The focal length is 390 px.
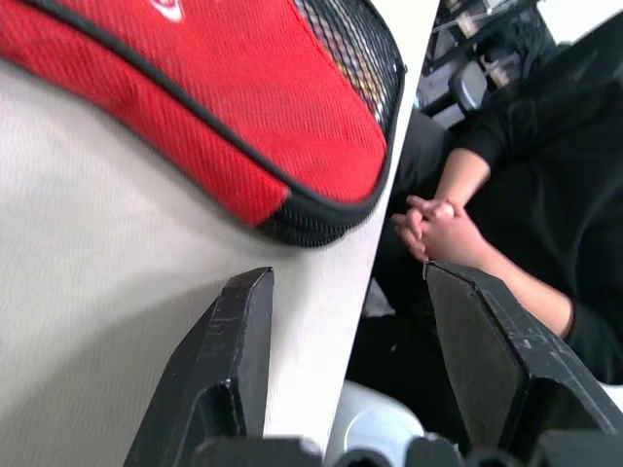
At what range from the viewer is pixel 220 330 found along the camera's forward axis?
0.240 feet

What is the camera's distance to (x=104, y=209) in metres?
0.09

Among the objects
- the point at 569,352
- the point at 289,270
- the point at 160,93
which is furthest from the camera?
the point at 289,270

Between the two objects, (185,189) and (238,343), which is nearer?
(238,343)

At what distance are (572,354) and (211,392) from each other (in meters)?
0.06

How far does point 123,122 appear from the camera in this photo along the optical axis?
93 millimetres

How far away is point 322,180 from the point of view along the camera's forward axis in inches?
4.29

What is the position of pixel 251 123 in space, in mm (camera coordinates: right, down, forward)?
(-16, -29, 98)

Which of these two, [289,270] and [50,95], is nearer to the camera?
[50,95]

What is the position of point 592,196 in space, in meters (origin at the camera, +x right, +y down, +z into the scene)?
(0.382, -0.055, 0.520)

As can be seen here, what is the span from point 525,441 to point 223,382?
0.05 meters

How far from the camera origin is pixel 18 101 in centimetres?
8.0

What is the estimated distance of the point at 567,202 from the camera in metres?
0.54

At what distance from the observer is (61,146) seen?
0.08 m

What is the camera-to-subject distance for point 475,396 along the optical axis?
77 mm

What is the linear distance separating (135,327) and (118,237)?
0.02m

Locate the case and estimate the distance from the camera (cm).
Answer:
(243, 108), 9.8 cm

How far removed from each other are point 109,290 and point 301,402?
0.06 metres
